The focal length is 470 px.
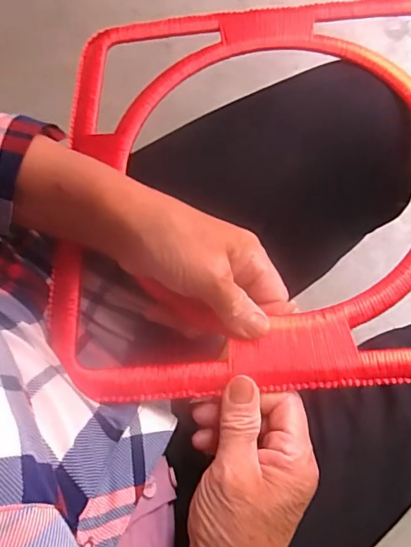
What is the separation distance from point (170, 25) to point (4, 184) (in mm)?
228

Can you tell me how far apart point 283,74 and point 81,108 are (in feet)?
0.564

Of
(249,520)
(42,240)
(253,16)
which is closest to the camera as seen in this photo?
(249,520)

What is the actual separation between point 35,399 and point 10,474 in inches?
2.14

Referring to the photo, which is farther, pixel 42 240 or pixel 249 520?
pixel 42 240

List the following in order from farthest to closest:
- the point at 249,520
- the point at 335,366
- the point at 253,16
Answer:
the point at 253,16
the point at 335,366
the point at 249,520

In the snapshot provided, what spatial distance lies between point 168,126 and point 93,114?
67 millimetres

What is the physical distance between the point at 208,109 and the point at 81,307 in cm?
18.9

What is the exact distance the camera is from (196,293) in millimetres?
294

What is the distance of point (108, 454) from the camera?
0.969 ft

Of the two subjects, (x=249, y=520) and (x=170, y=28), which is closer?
(x=249, y=520)

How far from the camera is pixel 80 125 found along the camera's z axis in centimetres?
39.4

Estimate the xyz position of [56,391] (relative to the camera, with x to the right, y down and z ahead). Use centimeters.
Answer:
(-8.5, 6.8, 29.6)

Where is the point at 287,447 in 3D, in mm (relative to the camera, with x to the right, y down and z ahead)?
(51, 103, 287)

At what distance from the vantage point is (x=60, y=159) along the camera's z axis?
305mm

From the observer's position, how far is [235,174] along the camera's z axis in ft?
1.370

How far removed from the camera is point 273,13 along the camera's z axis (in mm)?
399

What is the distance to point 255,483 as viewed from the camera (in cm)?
27.6

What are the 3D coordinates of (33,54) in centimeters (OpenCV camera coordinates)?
(-30.0, -39.5, 85.7)

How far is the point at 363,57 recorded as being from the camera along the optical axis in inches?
14.54

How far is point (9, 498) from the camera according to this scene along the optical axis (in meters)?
0.234

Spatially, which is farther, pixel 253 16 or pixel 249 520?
pixel 253 16

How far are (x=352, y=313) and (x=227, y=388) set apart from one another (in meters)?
0.097
